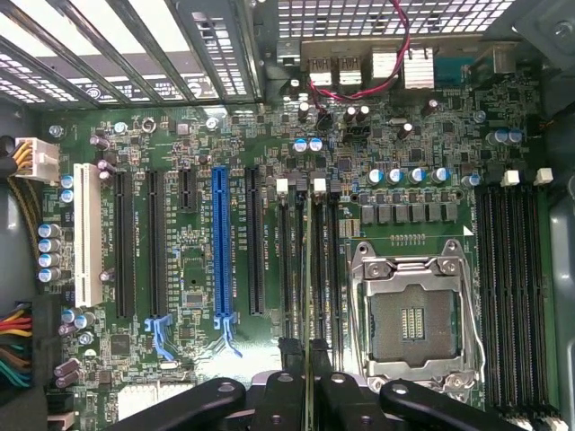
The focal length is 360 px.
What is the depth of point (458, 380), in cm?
21.4
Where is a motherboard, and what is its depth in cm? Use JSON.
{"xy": [226, 222], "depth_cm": 21.8}
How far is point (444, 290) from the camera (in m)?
0.22
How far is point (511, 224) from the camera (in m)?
0.22
